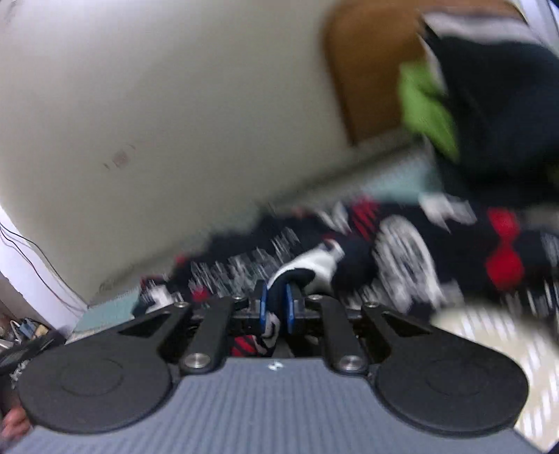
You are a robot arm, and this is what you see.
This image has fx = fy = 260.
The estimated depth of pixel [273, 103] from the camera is 17.0 inches.
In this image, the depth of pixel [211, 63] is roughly 14.5 inches.
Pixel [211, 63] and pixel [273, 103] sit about 5.5 inches from each other.
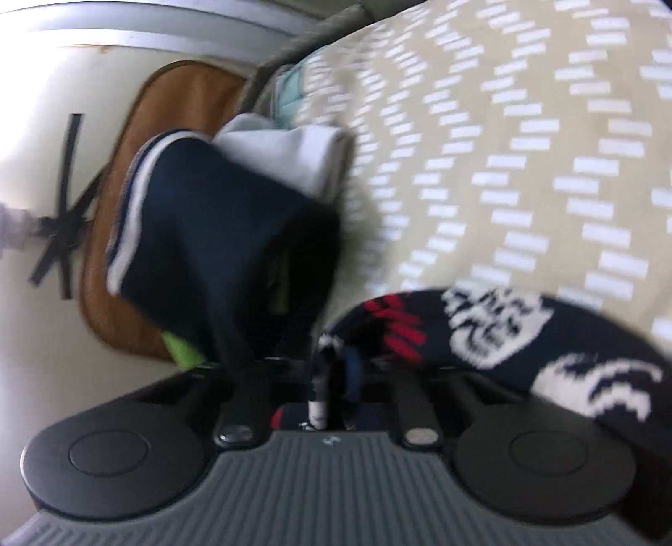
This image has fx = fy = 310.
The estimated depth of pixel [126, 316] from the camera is 13.2 inches.
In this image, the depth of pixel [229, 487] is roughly 1.6 inches.
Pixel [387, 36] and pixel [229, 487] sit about 11.7 inches from each other.
